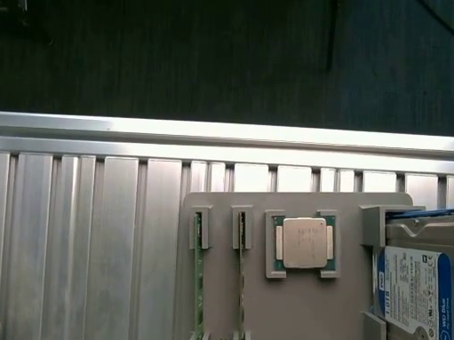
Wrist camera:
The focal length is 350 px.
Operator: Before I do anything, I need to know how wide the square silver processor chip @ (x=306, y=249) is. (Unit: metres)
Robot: 0.037 meters
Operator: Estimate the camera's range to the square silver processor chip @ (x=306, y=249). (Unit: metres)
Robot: Maybe 0.300 meters.
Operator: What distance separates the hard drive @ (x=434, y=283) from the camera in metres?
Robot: Its depth is about 0.213 meters.
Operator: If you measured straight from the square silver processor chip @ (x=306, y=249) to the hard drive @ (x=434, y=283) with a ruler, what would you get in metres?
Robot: Estimated: 0.108 meters.
